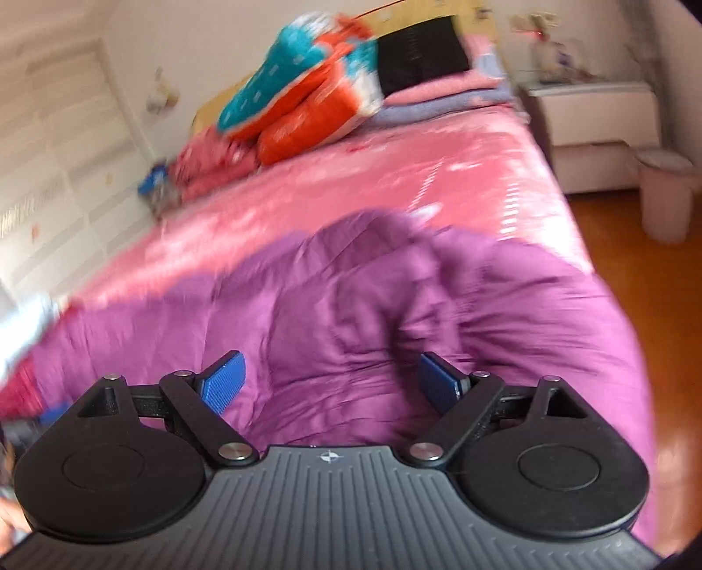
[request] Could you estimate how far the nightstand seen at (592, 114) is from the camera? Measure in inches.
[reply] Roughly 29.3 in.
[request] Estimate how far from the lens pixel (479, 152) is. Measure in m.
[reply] Maybe 0.508 m.
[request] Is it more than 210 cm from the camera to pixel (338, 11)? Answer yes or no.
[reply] no
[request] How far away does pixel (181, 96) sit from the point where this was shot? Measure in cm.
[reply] Maybe 174.8 cm.
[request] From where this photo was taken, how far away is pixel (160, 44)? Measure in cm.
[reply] 152.9 cm, roughly.
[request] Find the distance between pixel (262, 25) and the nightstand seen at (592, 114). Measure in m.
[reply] My estimate is 1.623 m.
